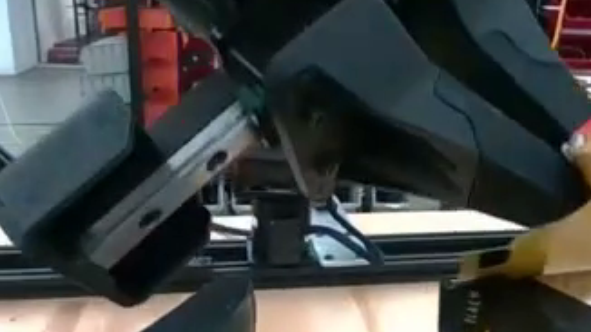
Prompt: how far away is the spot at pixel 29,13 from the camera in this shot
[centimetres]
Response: The spot at pixel 29,13 sits about 459 centimetres away.

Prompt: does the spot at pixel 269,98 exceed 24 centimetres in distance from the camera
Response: no

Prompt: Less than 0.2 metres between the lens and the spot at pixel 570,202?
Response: yes

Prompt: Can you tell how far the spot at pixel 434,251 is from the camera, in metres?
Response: Looks like 0.58 metres.

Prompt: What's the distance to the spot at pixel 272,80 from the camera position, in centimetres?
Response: Estimated at 11 centimetres.

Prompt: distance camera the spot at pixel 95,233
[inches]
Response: Somewhere near 5 inches.

